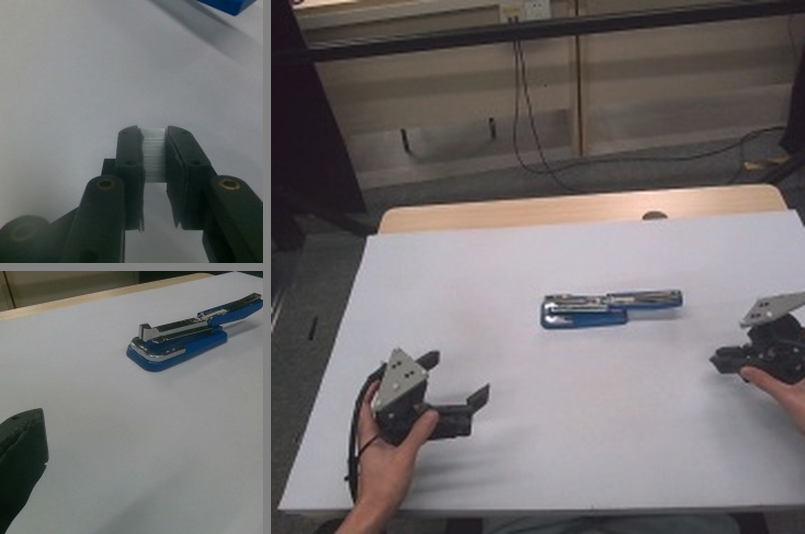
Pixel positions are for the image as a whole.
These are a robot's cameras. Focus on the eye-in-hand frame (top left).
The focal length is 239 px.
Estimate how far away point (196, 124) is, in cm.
14.8
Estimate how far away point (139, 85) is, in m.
0.160
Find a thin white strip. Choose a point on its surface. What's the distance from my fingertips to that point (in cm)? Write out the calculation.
Where the fingertips would meet: pixel (150, 145), depth ≈ 11.2 cm
Thin white strip: pixel (152, 152), depth ≈ 9.5 cm
Ahead = object depth − fingertip depth = 9.5 − 11.2 = -1.7 cm
Right of the fingertips ≈ 0.0 cm
Down from the fingertips ≈ 0.2 cm
Total distance = √(ahead² + right² + down²) = √((-1.7)² + 0.0² + 0.2²) = 1.7 cm
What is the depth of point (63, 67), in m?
0.170
